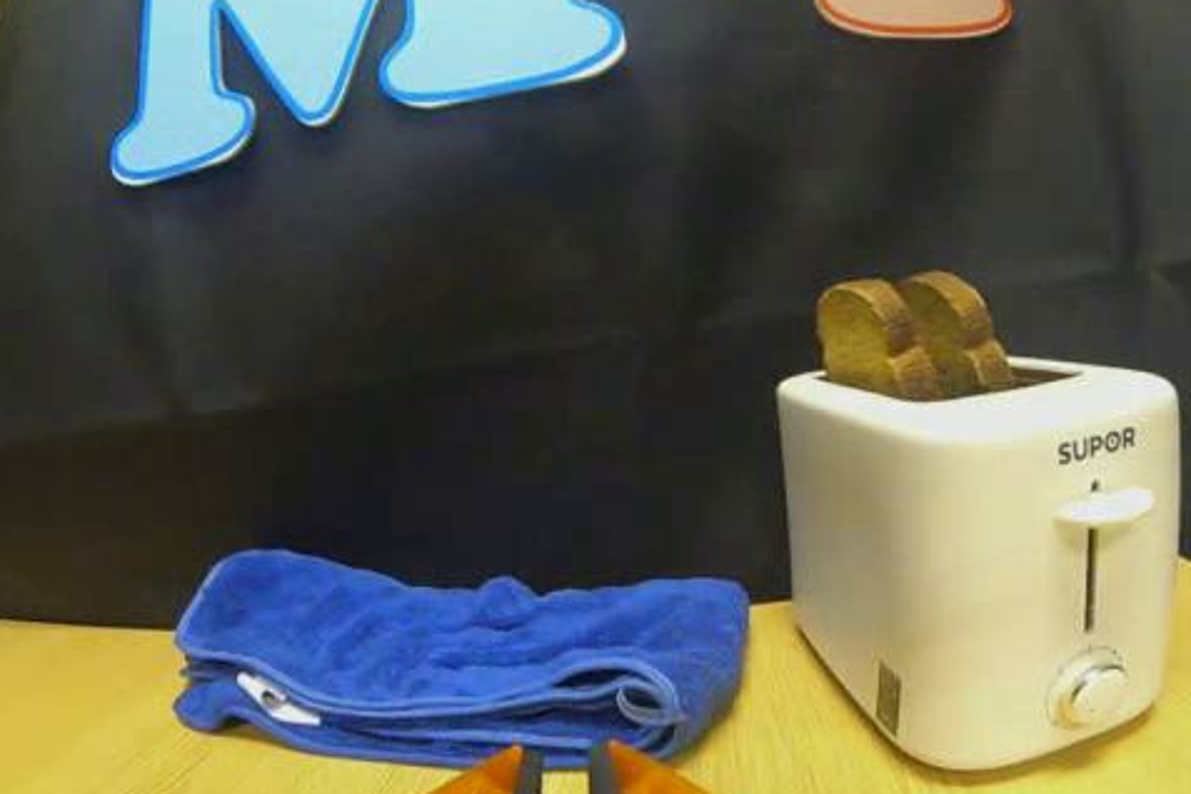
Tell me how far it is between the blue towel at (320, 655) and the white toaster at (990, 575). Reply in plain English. The Euclidean distance from the blue towel at (320, 655) to the white toaster at (990, 575) measures 33.4 cm.
